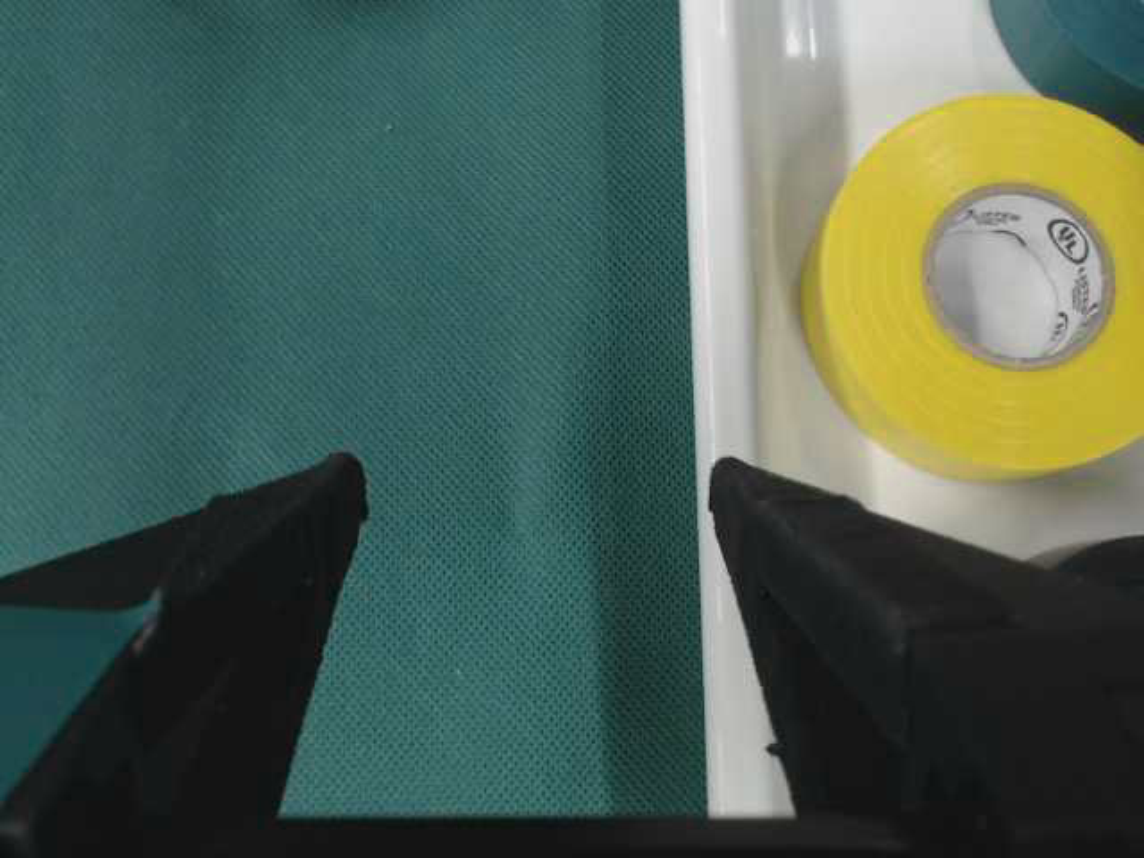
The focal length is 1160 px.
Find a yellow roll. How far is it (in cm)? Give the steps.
Pixel: (962, 412)
Endpoints: (973, 99), (973, 478)
Apparent size = 478 - 99 = 379 px
Physical size: about 7.3 cm
Depth = focal length * physical size / apparent size = 1160 * 7.3 / 379 = 22.3 cm
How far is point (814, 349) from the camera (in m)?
0.23
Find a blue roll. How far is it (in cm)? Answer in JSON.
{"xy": [1078, 49], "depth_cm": 22.6}
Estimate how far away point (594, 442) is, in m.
0.23
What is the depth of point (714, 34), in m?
0.20
